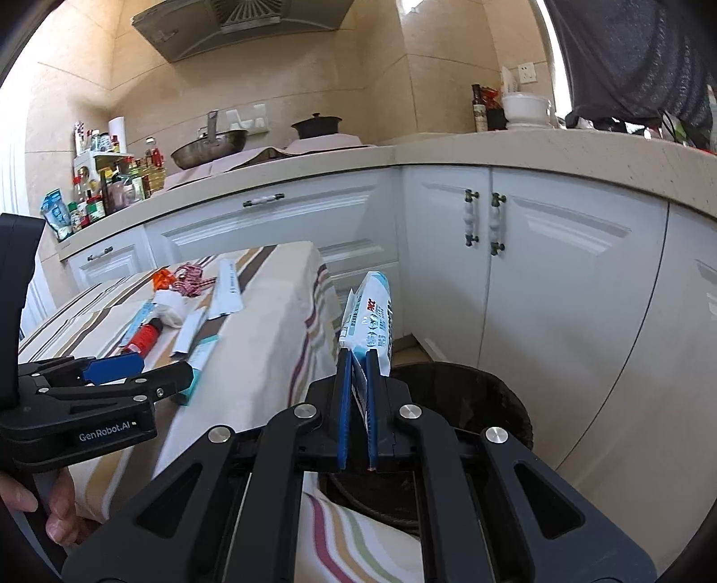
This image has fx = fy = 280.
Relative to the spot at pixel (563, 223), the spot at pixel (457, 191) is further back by 9.6 in.
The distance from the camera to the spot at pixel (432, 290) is 32.1 in.
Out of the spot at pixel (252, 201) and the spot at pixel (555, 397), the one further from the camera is the spot at pixel (252, 201).
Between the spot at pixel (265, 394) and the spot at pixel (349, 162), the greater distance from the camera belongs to the spot at pixel (349, 162).
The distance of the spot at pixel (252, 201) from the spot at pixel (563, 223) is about 28.4 in.
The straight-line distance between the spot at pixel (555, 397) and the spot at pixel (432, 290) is 19.4 in.
